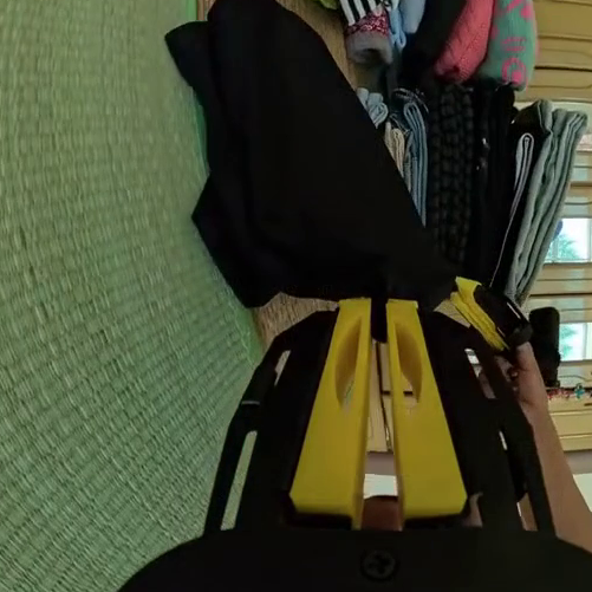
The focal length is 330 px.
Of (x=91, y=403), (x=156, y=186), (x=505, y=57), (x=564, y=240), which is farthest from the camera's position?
(x=564, y=240)

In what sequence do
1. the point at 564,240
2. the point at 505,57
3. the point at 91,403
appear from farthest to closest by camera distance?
1. the point at 564,240
2. the point at 505,57
3. the point at 91,403

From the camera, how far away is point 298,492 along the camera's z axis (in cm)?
6.3

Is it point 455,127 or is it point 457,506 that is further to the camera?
point 455,127

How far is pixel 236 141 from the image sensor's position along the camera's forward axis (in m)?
0.21

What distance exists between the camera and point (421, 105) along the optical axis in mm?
525

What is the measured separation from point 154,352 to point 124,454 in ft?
0.18

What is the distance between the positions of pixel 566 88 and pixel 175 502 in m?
1.25

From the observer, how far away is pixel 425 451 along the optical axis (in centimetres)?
6.5

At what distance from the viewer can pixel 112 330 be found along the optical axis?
0.511ft

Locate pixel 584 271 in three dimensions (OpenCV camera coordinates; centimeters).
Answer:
(94.9, -10.1, 83.0)

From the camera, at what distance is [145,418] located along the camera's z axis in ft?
0.54

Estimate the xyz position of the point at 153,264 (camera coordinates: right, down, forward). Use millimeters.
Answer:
(-81, -18, 182)

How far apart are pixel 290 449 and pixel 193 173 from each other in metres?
0.19

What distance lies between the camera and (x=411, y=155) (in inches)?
20.98

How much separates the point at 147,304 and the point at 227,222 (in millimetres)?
72

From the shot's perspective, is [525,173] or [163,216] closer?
[163,216]

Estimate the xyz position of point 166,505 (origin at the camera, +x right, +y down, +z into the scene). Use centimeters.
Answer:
(-8.0, 11.4, 16.2)

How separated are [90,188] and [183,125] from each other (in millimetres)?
84

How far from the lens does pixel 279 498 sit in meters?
0.06

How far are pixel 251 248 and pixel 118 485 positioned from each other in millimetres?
156

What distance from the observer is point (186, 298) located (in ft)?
0.67

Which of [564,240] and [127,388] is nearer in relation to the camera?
[127,388]
